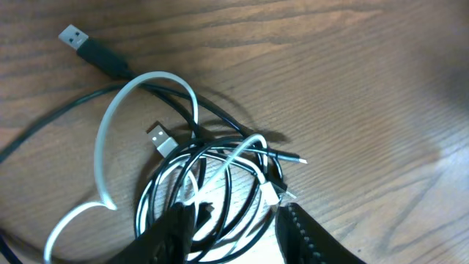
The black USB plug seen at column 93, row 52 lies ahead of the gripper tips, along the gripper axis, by 9 cm.
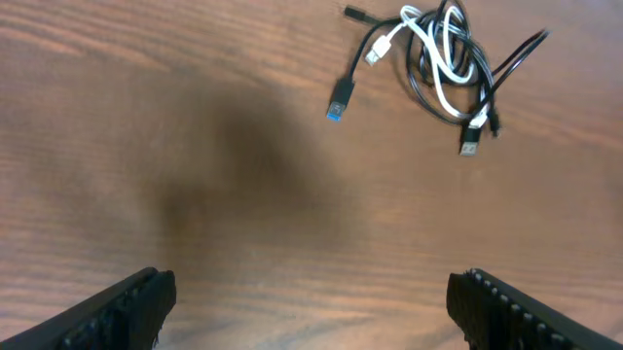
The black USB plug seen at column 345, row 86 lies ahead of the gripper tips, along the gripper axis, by 22 cm.
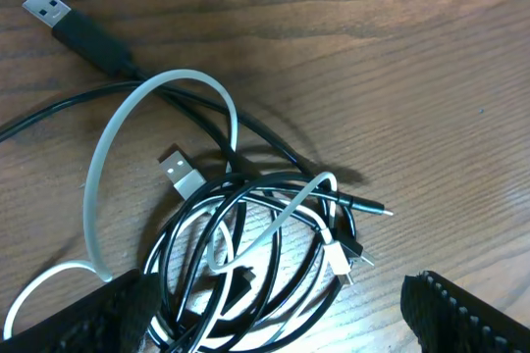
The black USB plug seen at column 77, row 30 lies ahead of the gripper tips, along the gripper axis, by 7 cm.
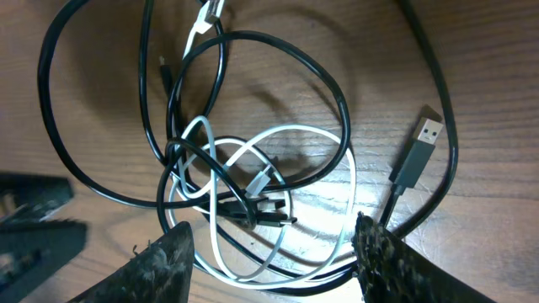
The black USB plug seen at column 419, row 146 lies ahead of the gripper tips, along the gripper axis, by 7 cm.
